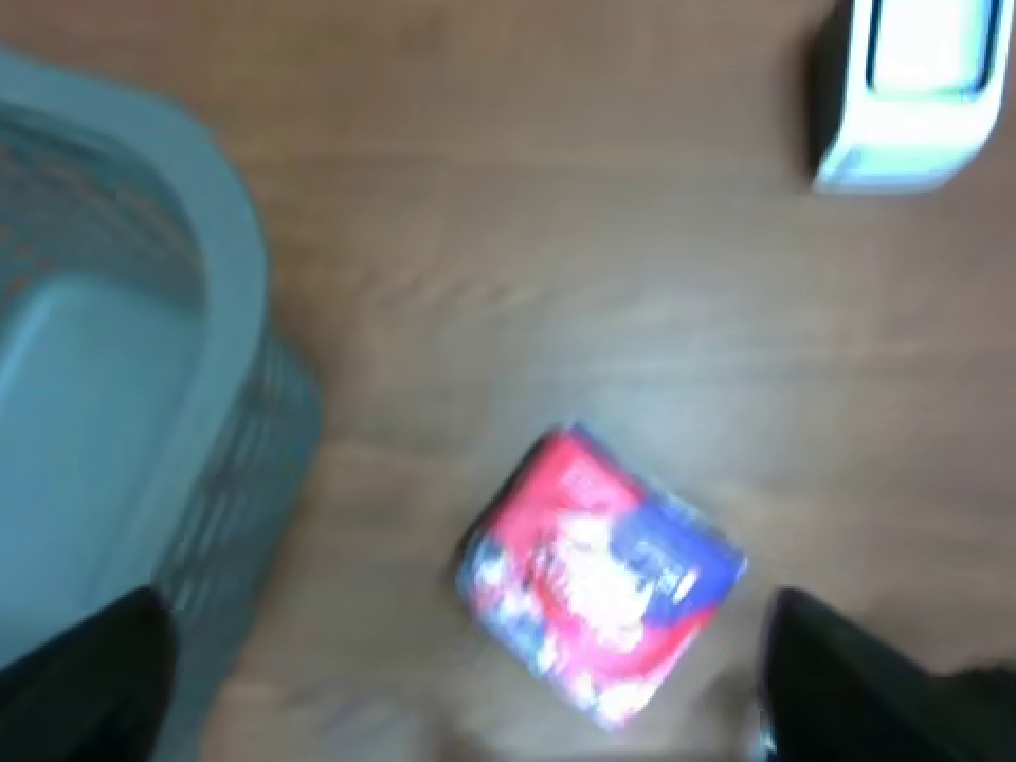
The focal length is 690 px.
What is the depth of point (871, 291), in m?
0.46
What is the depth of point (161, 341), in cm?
46.4
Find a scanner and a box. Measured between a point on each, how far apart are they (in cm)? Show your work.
Scanner: pixel (911, 87), depth ≈ 40.7 cm
Box: pixel (604, 572), depth ≈ 38.8 cm
Offset across the image ≈ 34.0 cm
Depth offset = 40.7 − 38.8 = 1.9 cm
Distance = √(offset across the image² + depth offset²) = √(34.0² + 1.9²) = 34.1 cm
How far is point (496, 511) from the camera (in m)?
0.42
